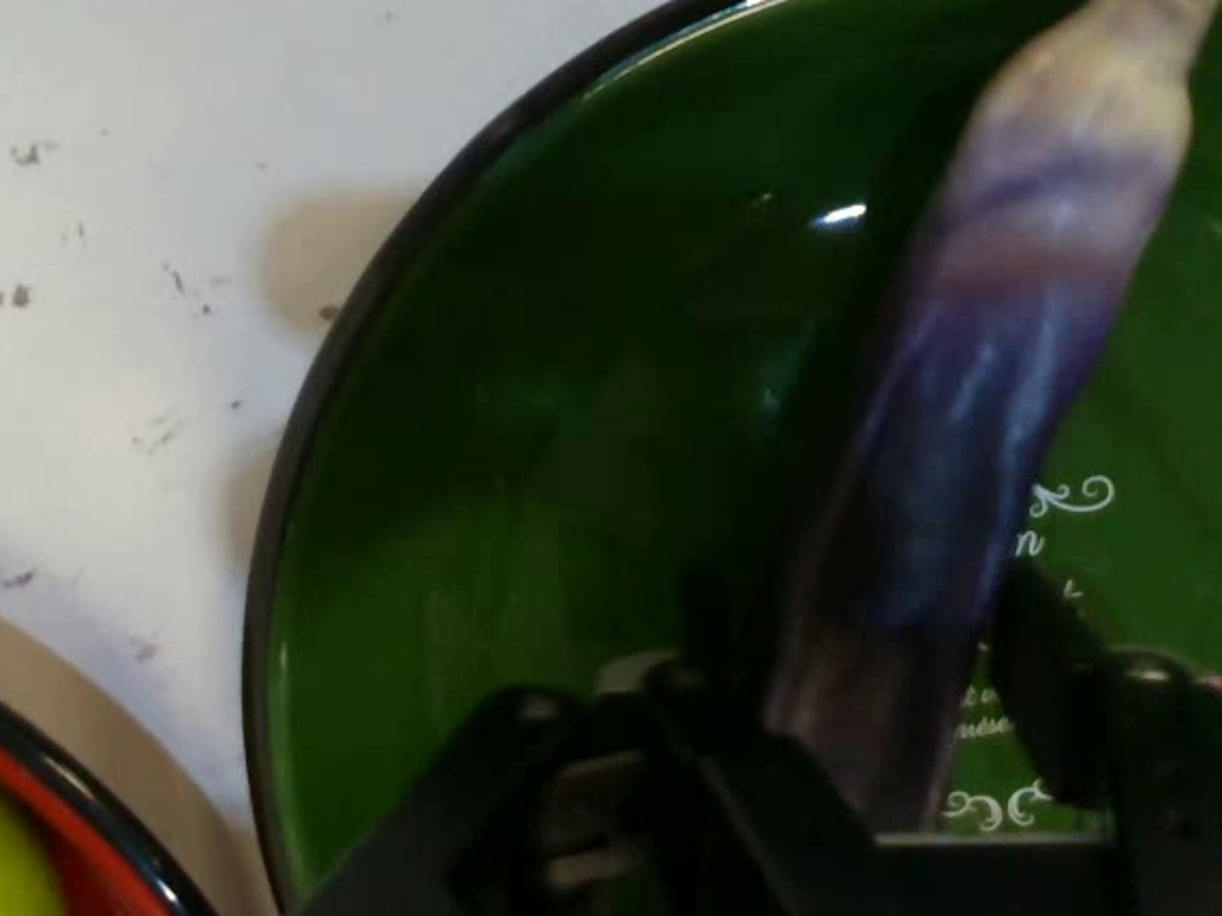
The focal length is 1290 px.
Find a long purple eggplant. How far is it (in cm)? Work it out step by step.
Position in the image: (1051, 197)
Opposite edges: (888, 316), (1080, 389)
Size in the image = √((1080 − 888)² + (389 − 316)²) = 205 px
True size ≈ 2.8 cm
Depth = focal length × true size / size in the image = 1290 × 2.8 / 205 = 17.6 cm
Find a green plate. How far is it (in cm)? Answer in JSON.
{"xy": [576, 379], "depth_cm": 21.9}
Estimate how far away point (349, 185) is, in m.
0.223
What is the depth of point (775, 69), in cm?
19.8
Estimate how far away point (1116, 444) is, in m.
0.222
